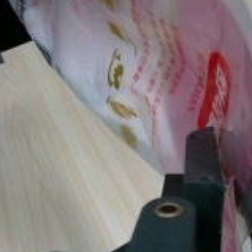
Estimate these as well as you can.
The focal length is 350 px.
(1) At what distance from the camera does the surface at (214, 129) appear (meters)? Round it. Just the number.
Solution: 0.10
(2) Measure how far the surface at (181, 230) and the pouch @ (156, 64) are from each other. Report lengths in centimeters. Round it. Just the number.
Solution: 7
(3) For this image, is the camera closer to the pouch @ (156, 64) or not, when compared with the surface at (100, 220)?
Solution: Yes
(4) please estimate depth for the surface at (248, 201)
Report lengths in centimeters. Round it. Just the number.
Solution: 8
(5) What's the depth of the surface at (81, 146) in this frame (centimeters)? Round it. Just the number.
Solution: 40
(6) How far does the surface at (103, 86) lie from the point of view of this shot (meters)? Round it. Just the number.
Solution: 0.17
